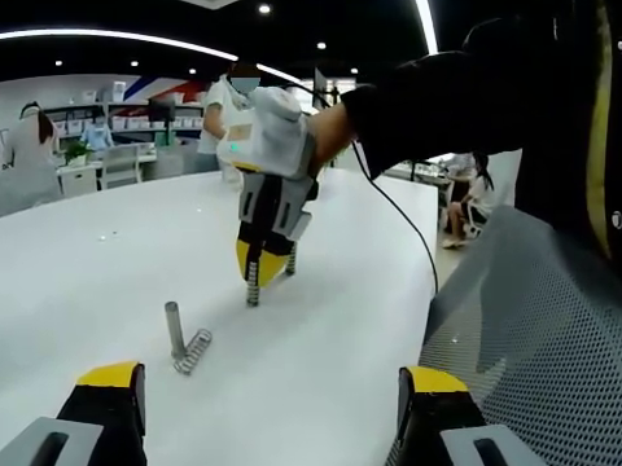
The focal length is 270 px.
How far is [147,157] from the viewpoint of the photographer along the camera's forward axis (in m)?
2.57

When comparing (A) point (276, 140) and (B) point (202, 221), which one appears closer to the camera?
(A) point (276, 140)

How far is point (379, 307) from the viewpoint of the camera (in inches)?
13.44

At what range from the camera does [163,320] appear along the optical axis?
0.26 meters

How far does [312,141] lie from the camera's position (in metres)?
0.26

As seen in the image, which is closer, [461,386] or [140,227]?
[461,386]

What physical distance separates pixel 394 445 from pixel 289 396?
0.317 ft

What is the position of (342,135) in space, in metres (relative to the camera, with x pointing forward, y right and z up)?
(0.286, 0.036, 0.107)

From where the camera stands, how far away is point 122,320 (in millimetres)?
243

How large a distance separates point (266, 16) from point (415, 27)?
7.137 ft

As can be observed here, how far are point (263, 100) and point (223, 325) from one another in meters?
0.23

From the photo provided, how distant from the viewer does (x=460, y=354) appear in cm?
23.4

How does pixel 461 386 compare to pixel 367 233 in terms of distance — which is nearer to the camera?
pixel 461 386

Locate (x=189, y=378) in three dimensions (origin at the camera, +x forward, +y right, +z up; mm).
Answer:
(195, -101, -126)

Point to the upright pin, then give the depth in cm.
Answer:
(176, 329), 20.6 cm

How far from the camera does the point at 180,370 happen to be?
19.9 cm

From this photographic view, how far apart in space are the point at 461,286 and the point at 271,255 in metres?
0.26

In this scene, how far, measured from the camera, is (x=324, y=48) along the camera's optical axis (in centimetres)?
406.3
